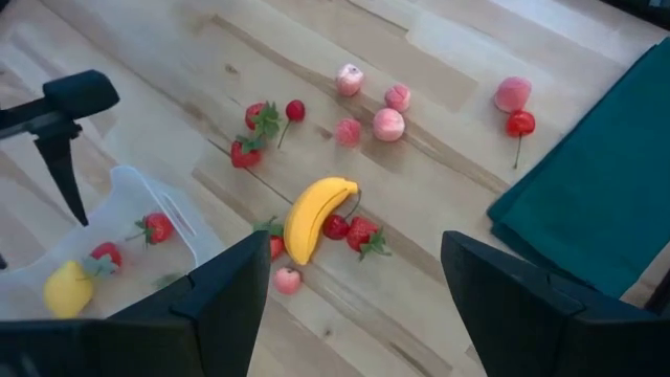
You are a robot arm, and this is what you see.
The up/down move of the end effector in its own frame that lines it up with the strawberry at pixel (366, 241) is 10.3 cm down.
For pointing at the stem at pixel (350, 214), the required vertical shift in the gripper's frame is down.
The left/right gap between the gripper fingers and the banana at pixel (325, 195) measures 2.0 cm left.
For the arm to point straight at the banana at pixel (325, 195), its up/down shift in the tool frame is 6.8 cm down.
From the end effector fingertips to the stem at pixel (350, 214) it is 24.3 cm.
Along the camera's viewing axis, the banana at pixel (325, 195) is 33.1 cm out.
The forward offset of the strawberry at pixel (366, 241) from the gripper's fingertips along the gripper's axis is 18.6 cm.
